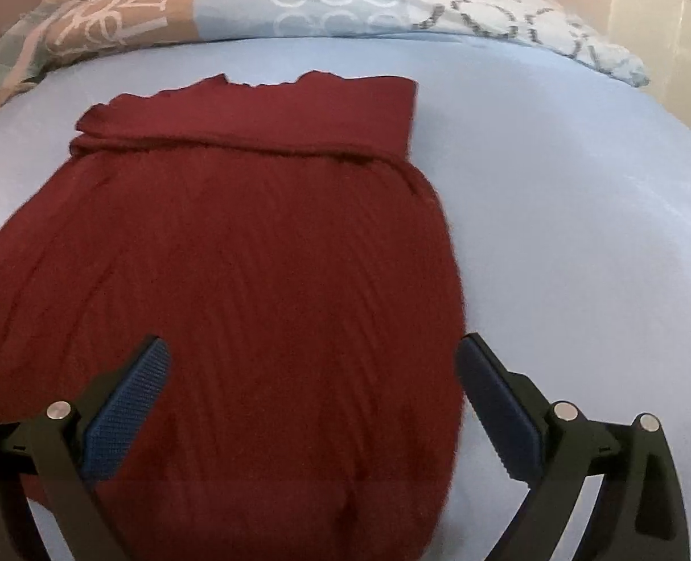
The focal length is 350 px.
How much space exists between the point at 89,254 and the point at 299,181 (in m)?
0.176

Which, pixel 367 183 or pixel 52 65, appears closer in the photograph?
pixel 367 183

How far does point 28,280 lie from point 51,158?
0.265 metres

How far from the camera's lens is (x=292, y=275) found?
0.213 meters

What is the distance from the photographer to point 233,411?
6.13 inches

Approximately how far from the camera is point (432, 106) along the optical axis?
0.408 metres

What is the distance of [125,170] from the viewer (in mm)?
284

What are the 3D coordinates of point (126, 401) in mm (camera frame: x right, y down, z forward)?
(-57, 34, 77)

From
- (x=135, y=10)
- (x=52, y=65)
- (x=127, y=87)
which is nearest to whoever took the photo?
(x=127, y=87)

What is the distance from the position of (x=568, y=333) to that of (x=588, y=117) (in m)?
0.463

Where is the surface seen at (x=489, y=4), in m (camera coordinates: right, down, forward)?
(0.375, -0.646, 0.604)

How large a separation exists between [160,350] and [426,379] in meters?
0.125

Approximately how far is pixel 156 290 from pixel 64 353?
7.5cm

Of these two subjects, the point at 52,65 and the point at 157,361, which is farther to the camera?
the point at 52,65

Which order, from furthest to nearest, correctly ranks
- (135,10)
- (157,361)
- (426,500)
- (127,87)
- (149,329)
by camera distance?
(135,10)
(127,87)
(149,329)
(426,500)
(157,361)

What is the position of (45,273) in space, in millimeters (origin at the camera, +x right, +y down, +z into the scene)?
(-222, 2, 193)

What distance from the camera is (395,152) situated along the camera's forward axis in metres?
0.301

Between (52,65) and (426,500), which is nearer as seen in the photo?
(426,500)

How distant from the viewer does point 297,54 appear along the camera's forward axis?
54.4 cm

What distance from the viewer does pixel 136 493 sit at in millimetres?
121

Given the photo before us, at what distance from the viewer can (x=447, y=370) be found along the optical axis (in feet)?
0.575

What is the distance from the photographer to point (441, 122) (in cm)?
38.3

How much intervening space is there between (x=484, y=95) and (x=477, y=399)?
49.7 centimetres
